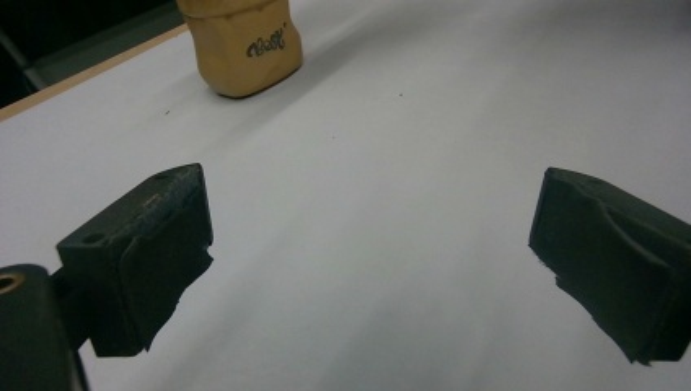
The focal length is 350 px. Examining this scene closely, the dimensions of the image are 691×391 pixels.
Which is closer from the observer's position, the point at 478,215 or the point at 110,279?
the point at 110,279

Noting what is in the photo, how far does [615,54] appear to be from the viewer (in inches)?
9.48

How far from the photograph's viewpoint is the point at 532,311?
127mm

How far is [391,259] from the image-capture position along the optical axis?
0.498 ft

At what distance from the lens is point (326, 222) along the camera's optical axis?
17.2 centimetres

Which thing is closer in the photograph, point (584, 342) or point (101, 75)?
point (584, 342)

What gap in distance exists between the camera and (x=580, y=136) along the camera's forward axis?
7.44 inches

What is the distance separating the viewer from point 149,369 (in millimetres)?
133

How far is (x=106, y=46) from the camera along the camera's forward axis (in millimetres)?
1454

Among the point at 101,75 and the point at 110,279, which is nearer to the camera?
the point at 110,279

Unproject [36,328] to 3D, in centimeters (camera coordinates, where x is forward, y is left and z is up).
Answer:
(5.0, 4.4, -1.9)

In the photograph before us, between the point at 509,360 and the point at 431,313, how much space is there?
29mm

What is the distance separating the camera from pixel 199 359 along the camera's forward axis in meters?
0.133

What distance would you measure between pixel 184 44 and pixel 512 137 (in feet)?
1.143

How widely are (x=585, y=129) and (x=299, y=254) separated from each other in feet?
0.552

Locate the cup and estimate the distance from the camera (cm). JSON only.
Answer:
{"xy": [240, 44], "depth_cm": 24.4}

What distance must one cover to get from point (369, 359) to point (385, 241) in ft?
0.170

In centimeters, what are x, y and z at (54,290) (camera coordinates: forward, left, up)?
(6.0, 4.9, -1.6)
